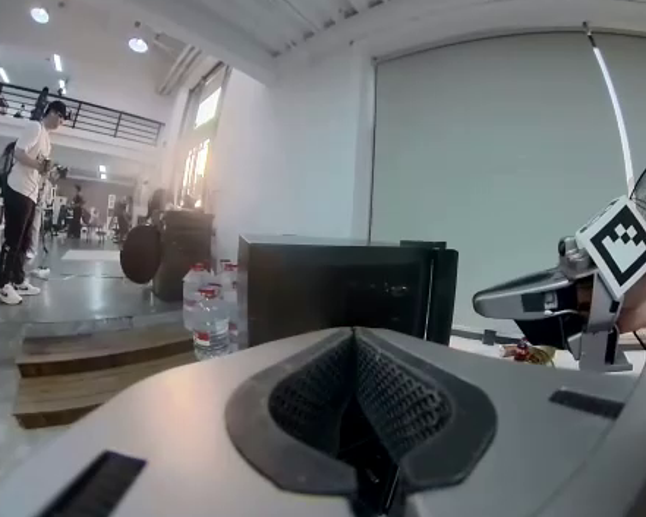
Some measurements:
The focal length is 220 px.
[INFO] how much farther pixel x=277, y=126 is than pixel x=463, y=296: 75 cm
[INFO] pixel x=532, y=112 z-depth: 89 cm
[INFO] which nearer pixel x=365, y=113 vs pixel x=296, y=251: Pixel x=296, y=251
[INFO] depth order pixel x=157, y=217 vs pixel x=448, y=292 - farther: Pixel x=157, y=217
